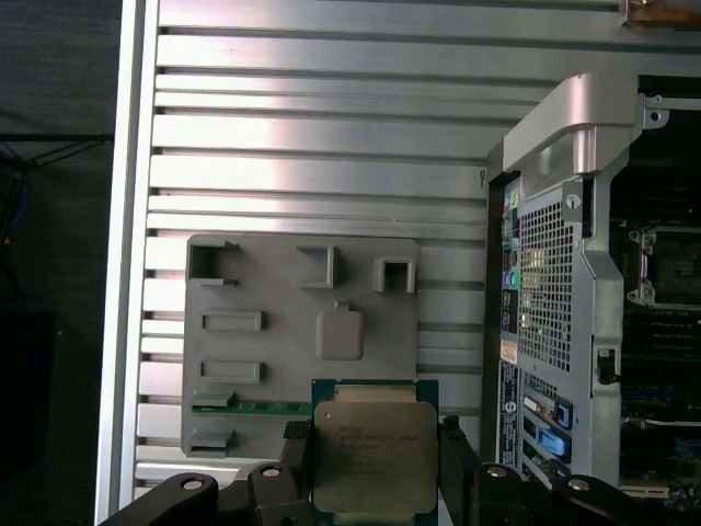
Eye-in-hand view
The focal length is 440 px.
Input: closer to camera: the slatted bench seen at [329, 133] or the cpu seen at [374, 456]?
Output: The cpu.
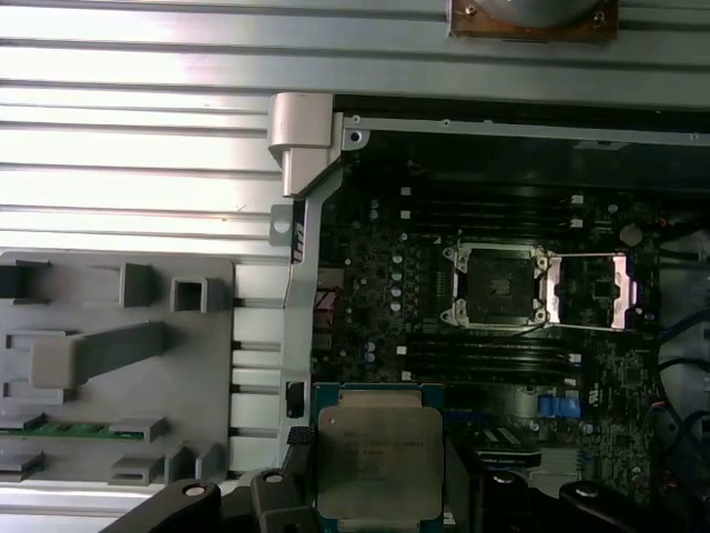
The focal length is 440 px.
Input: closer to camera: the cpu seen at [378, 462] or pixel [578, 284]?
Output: The cpu seen at [378, 462].
